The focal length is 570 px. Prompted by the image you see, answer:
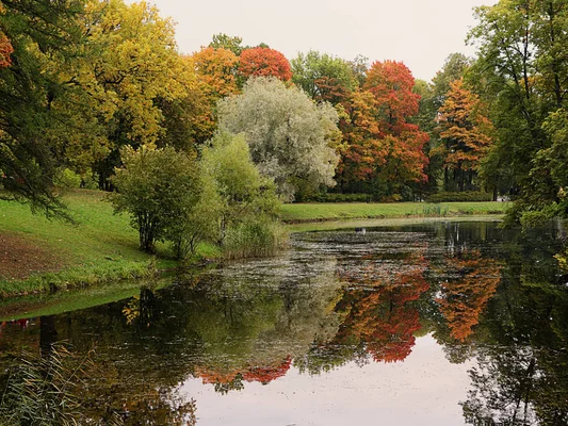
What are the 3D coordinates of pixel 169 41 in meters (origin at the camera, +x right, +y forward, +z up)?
(-7.63, 37.88, 11.52)

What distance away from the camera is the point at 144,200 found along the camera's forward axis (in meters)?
22.5

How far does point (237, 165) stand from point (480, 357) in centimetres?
1975

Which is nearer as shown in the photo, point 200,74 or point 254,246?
point 254,246

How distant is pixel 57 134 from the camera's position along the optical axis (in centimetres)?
2295

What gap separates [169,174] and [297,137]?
2540 cm

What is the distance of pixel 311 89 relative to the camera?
68.5 meters

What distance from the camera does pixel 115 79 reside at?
1420 inches

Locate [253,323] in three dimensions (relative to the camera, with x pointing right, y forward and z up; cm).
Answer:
(-81, 1474, -287)

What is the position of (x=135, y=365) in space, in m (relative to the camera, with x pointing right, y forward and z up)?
(-2.82, 10.79, -2.91)

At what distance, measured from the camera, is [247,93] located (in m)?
47.5

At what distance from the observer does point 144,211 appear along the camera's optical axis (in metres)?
23.0

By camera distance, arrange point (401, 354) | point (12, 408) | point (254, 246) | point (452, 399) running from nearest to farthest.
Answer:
point (12, 408)
point (452, 399)
point (401, 354)
point (254, 246)

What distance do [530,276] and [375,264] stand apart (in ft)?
21.3

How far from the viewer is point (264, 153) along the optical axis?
46953 mm

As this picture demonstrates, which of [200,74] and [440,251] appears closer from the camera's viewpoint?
[440,251]

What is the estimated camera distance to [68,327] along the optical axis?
13772 mm

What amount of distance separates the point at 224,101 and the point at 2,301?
122 feet

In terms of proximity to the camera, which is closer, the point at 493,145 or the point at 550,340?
the point at 550,340

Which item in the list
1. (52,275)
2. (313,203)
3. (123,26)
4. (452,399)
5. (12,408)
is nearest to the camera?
(12,408)

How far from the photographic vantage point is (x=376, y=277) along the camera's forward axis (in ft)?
71.6

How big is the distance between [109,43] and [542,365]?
28356 mm

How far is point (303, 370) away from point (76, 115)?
2543 centimetres
